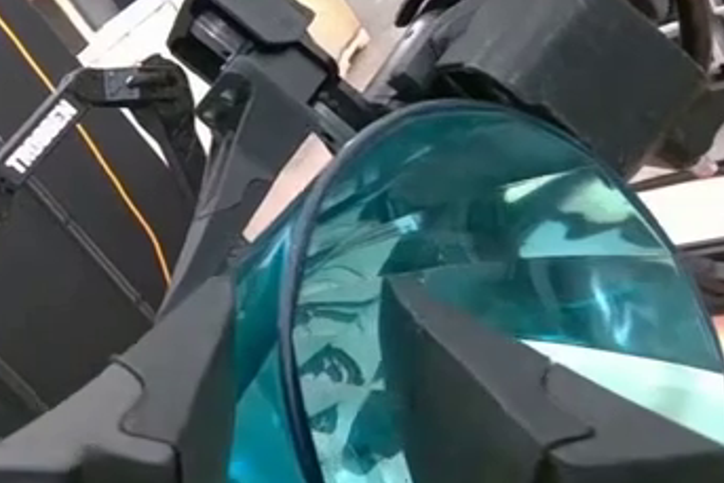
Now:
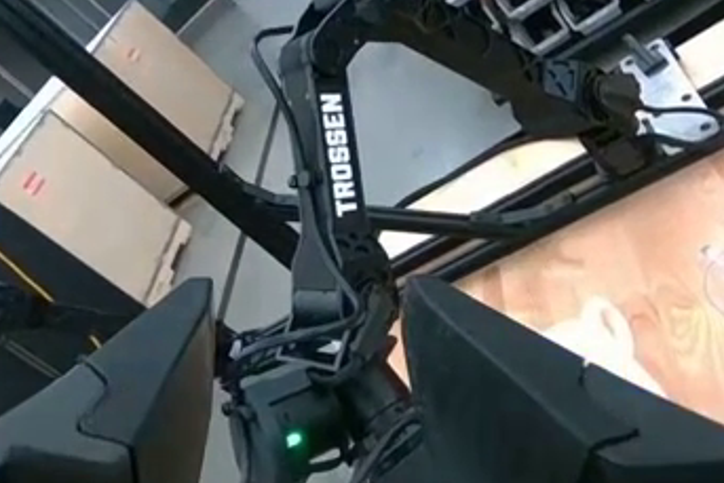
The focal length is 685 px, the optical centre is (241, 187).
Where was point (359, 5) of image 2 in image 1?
moved
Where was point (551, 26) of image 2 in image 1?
out of view
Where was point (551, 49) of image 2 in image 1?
out of view
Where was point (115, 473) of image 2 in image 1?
on the gripper
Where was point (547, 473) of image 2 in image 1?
on the gripper
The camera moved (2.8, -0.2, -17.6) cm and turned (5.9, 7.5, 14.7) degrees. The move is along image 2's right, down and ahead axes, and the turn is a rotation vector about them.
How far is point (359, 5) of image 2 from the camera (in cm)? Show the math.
Same point in image 1: it moved, so can't triangulate
Estimated depth ≈ 52.2 cm
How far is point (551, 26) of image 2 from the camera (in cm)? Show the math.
Same point in image 1: out of view, so can't triangulate
Estimated depth ≈ 213.4 cm
